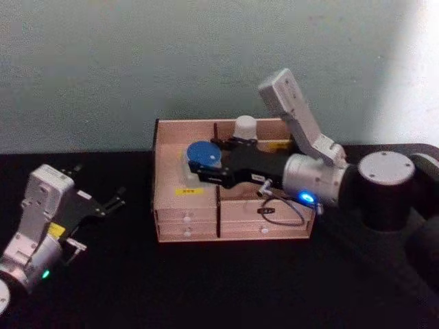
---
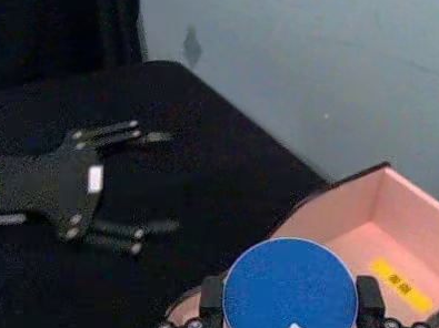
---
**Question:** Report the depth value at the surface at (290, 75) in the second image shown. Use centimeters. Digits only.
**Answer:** 54.1

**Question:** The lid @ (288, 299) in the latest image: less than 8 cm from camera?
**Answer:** No

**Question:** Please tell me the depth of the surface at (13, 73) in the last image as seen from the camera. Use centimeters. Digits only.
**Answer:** 85.8

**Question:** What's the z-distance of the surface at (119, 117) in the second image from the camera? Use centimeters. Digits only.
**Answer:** 65.6

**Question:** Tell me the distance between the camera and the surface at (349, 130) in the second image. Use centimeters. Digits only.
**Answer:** 47.8

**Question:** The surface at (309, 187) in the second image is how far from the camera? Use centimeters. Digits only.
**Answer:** 52.8

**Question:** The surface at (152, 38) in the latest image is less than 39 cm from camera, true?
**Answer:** No

